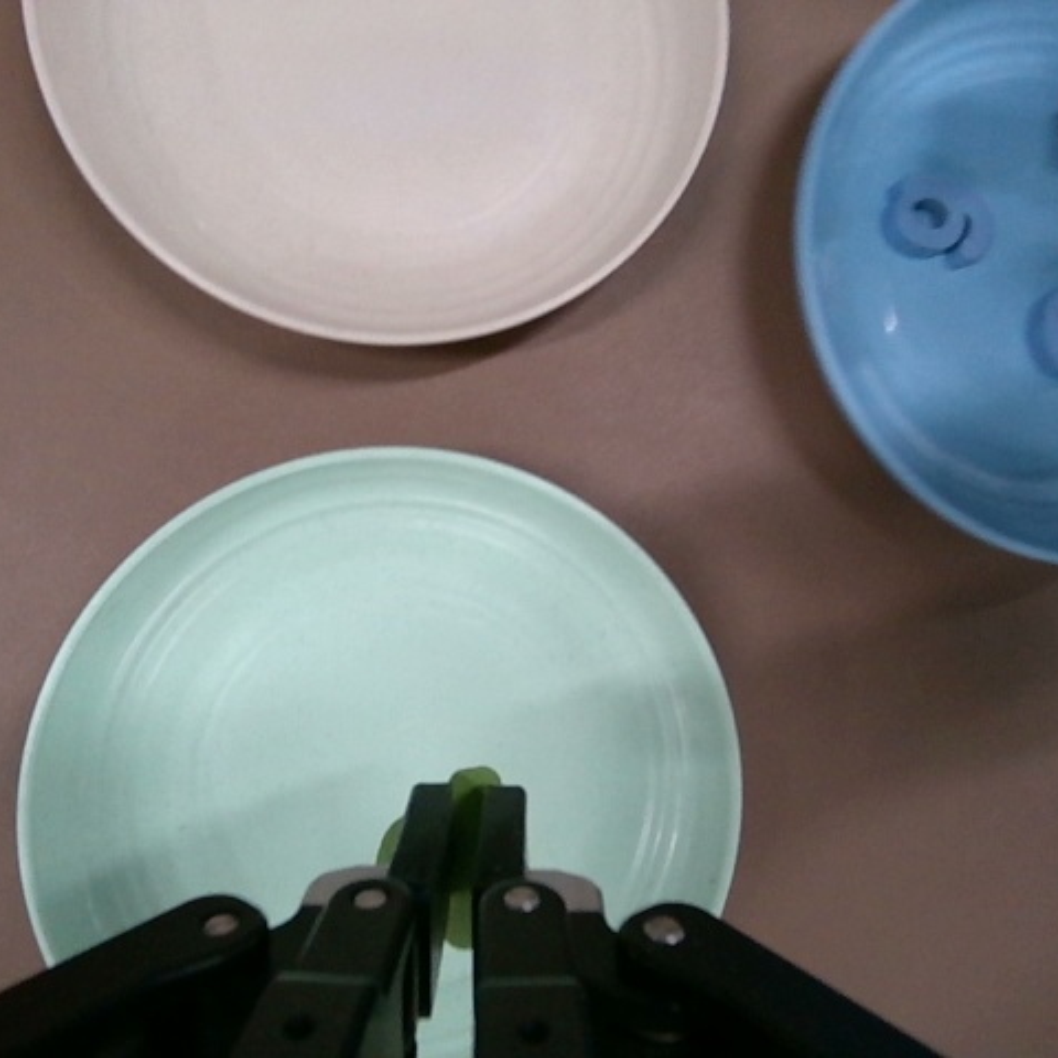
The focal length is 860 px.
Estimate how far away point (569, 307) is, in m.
0.270
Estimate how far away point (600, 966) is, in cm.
11.1
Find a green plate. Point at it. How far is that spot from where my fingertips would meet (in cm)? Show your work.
Where the fingertips would meet: at (466, 861), depth ≈ 16.4 cm
Green plate: at (360, 627), depth ≈ 25.6 cm
Ahead = object depth − fingertip depth = 25.6 − 16.4 = 9.2 cm
Right of the fingertips ≈ -3.8 cm
Down from the fingertips ≈ -3.6 cm
Straight-line distance = √(ahead² + right² + down²) = √(9.2² + (-3.8)² + (-3.6)²) = 10.6 cm
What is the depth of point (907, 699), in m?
0.281
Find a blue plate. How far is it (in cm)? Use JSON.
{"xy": [1010, 285], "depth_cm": 28.7}
